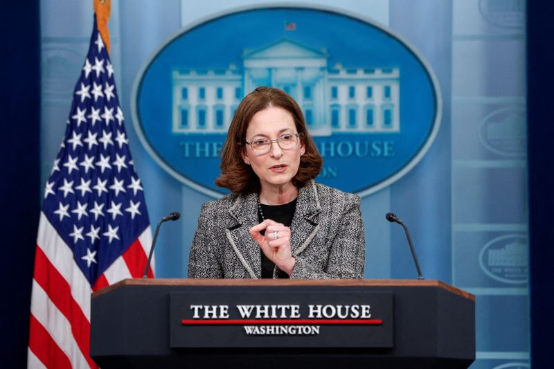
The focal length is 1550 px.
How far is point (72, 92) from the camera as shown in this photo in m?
8.70

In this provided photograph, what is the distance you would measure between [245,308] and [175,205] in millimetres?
4862

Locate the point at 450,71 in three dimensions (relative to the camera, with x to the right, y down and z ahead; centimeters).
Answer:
(96, -63, 861)

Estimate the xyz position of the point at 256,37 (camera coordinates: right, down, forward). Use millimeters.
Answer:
(-113, -818, 8609)

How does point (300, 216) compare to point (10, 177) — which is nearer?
point (300, 216)

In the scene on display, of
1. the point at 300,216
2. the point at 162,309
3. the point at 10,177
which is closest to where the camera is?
the point at 162,309

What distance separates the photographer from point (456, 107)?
337 inches

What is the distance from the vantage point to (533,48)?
8.28 metres

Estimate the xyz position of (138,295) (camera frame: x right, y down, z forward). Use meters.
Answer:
(-0.34, 0.27, 3.81)

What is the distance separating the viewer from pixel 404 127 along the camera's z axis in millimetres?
8500

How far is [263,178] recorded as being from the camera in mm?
5109

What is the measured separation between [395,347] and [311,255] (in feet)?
3.98

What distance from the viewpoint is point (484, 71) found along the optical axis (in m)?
8.60

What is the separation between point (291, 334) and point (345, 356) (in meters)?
0.14

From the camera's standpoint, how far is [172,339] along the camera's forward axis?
12.3ft

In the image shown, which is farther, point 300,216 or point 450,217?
point 450,217

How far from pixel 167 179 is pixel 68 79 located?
79 cm

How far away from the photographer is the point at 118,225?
7.90 m

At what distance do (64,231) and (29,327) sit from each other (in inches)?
24.5

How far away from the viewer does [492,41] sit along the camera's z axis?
28.2ft

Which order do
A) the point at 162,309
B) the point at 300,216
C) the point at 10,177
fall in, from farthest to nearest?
1. the point at 10,177
2. the point at 300,216
3. the point at 162,309

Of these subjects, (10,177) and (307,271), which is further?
(10,177)

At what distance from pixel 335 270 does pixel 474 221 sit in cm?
383
